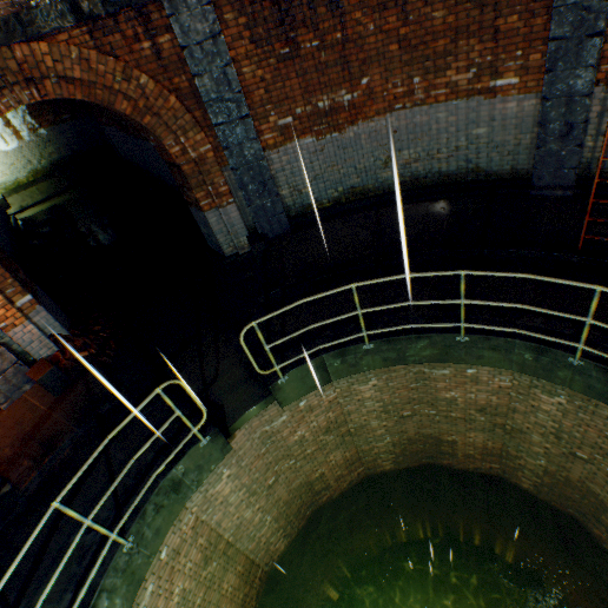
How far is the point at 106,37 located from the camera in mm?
5770

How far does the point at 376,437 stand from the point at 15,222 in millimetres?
14485

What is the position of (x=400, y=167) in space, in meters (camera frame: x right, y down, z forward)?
(1.95, -2.71, 7.49)

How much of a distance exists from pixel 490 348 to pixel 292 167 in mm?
4958

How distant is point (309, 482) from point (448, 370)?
4139 mm

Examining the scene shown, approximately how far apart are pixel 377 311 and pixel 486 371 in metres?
2.12

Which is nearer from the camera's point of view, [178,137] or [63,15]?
[63,15]

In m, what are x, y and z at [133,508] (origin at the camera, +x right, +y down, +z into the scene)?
(-2.16, 2.63, 4.92)

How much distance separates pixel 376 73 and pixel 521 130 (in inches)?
106

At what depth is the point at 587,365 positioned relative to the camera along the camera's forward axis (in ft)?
15.3

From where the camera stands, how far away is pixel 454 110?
657 cm

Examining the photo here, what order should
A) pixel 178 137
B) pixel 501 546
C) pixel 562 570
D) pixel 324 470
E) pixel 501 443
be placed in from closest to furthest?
pixel 178 137 < pixel 501 443 < pixel 324 470 < pixel 562 570 < pixel 501 546

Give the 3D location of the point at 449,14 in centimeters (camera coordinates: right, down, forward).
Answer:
(225, -442, 573)

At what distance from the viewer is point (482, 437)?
7628 millimetres

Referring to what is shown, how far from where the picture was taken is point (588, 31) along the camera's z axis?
5047 millimetres

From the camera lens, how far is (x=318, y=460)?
8.05 m

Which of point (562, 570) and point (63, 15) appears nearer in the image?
point (63, 15)

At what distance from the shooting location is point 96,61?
18.9 ft

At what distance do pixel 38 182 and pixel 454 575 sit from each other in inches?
927

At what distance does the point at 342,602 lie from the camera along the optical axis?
11905 millimetres

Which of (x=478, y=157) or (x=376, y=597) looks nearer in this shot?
(x=478, y=157)

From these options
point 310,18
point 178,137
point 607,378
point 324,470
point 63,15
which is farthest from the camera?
point 324,470

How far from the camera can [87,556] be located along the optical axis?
462cm
